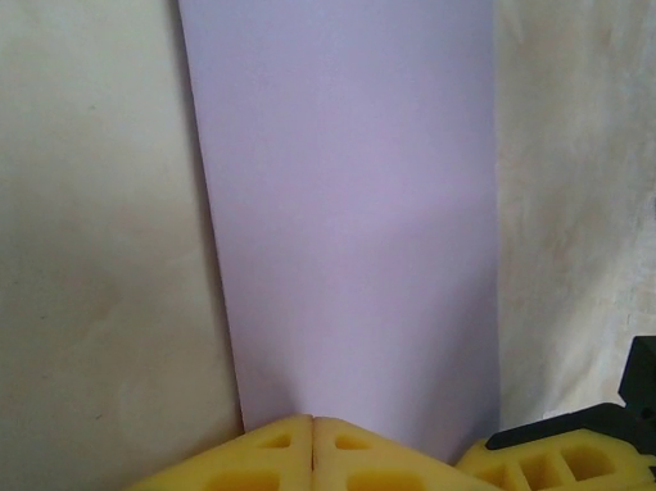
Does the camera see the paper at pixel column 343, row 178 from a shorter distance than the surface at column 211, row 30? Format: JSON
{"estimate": false}
